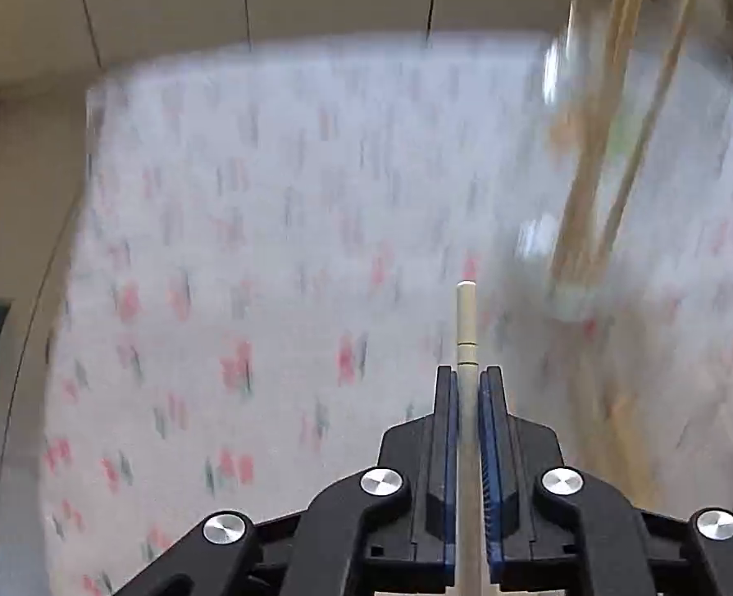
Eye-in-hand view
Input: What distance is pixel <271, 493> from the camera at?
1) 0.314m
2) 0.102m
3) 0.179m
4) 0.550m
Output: 3
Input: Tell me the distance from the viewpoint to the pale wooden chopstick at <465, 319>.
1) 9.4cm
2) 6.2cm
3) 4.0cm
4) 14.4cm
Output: 4
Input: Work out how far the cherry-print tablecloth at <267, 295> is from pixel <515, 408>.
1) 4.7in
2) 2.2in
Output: 1
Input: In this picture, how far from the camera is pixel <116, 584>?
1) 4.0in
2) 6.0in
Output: 2
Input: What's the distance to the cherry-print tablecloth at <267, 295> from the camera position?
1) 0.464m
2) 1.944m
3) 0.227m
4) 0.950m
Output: 3
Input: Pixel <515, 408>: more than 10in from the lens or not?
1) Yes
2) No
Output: 2
